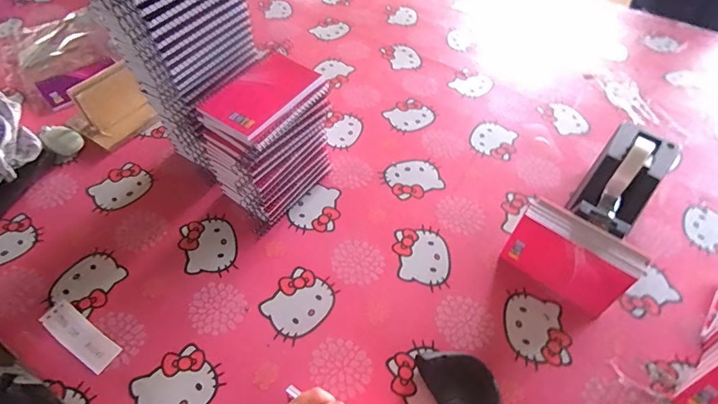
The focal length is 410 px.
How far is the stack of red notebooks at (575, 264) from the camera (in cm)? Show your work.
Edge pixels: (517, 222), (627, 290)
Physical size: about 15.2 cm
Size in the image = sqrt((627 - 517)^2 + (290 - 222)^2) = 129 px
Distance = focal length * physical size / size in the image = 410 * 15.2 / 129 = 48.3 cm
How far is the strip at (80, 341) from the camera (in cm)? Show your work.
Edge pixels: (48, 309), (110, 363)
Physical size: about 9.2 cm
Size in the image = sqrt((110 - 48)^2 + (363 - 309)^2) = 82 px
Distance = focal length * physical size / size in the image = 410 * 9.2 / 82 = 46.0 cm
